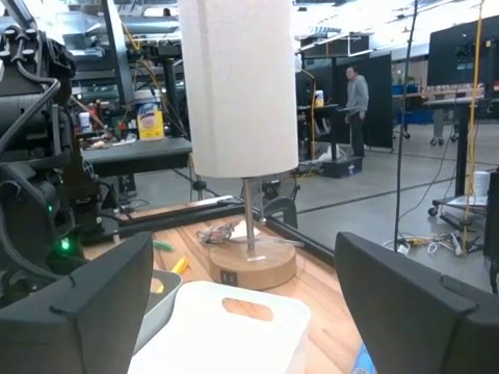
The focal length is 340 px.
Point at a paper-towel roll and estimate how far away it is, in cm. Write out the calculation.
Position in the image: (237, 84)
Edges: (185, 90), (295, 86)
Size in pixels = sqrt((295 - 185)^2 + (90 - 86)^2) = 110 px
Actual size: about 14.2 cm
Distance = focal length * actual size / size in pixels = 340 * 14.2 / 110 = 43.9 cm
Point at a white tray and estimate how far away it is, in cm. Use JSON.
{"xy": [232, 327], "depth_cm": 34.1}
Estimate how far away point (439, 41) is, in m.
2.704
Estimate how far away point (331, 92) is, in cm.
507.2
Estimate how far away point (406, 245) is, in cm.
253.0
